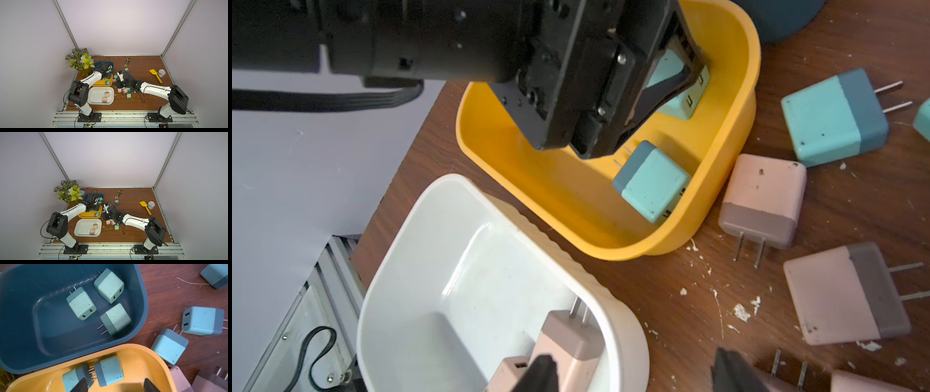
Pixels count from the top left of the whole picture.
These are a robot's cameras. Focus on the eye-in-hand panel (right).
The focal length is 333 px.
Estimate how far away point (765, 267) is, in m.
0.209
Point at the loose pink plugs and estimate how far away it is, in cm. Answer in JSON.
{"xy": [846, 291], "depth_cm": 16.5}
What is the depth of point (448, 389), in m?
0.276
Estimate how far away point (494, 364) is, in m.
0.283
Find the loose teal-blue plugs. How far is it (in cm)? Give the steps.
Pixel: (833, 115)
Edges: (837, 76), (861, 153)
Apparent span = sqrt((861 - 837)**2 + (153 - 76)**2) = 81 px
Real span ~ 4.5 cm
Depth = focal length * real span / apparent span = 333 * 4.5 / 81 = 18.5 cm
